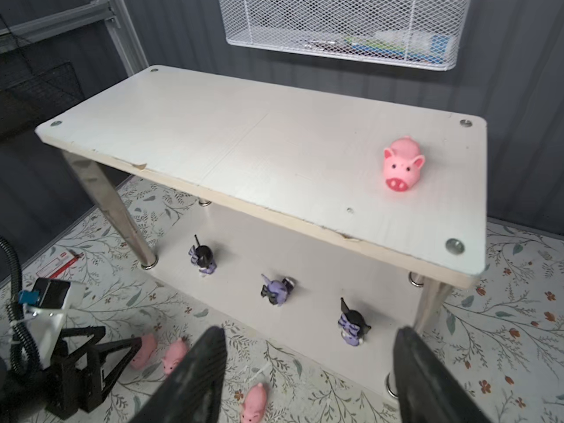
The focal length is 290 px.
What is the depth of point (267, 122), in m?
0.340
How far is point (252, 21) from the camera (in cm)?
50.4
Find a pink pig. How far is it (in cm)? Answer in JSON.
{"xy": [403, 159], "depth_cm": 23.6}
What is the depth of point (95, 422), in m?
0.434
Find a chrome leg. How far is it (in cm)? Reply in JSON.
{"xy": [88, 171], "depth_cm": 40.3}
